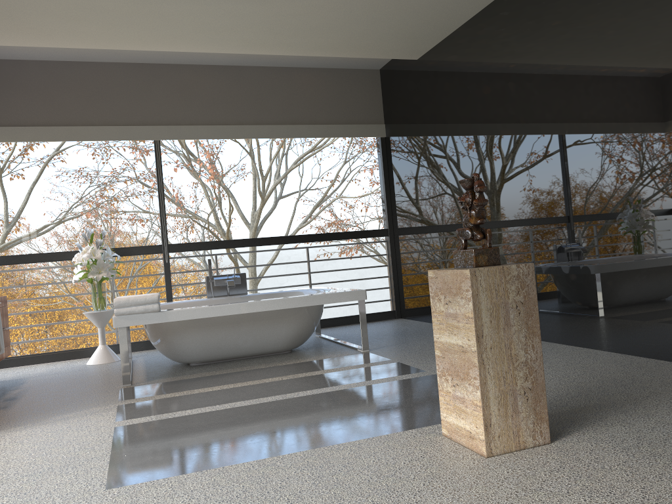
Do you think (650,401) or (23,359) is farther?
(23,359)

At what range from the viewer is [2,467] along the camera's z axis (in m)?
2.53

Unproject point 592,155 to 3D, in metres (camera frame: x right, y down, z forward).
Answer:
(1.72, -0.61, 3.90)

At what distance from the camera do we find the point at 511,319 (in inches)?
86.7

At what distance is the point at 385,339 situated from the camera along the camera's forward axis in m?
5.33

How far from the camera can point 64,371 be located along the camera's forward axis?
201 inches

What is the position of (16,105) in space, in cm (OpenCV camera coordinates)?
(-314, -138, 571)

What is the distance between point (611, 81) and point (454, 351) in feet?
7.87

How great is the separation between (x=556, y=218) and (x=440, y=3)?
200 cm

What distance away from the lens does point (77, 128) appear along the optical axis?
586 cm

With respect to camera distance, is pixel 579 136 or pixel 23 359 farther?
pixel 23 359

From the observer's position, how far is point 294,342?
16.3ft

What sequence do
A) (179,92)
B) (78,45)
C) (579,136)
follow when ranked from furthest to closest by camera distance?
(179,92) > (78,45) > (579,136)

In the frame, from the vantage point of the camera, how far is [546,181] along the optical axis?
4.35 m

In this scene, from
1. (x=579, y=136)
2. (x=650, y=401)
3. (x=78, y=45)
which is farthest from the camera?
(x=78, y=45)

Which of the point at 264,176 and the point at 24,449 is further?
the point at 264,176

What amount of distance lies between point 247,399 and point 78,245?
2.93 metres

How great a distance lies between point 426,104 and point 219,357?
10.7 feet

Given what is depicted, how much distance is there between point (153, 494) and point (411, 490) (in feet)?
3.00

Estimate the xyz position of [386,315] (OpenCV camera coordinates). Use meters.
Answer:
(0.60, 0.82, 6.91)

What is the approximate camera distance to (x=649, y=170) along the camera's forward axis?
3.48 meters

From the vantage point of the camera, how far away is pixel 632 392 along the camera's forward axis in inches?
113

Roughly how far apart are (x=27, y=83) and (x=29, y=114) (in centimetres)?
31
